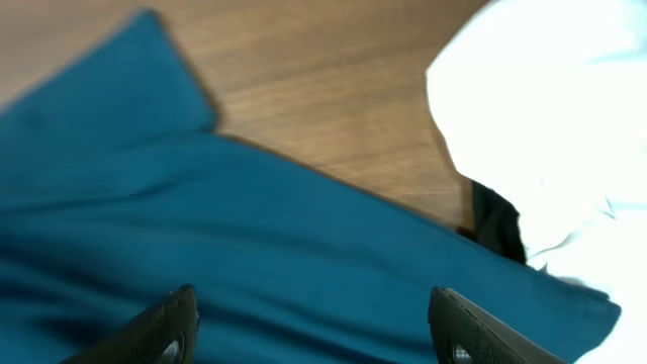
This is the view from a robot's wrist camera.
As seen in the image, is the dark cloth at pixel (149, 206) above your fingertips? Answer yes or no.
Yes
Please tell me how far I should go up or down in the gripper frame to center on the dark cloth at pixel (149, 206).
10.1 cm down
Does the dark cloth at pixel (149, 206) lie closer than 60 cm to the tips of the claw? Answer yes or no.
Yes
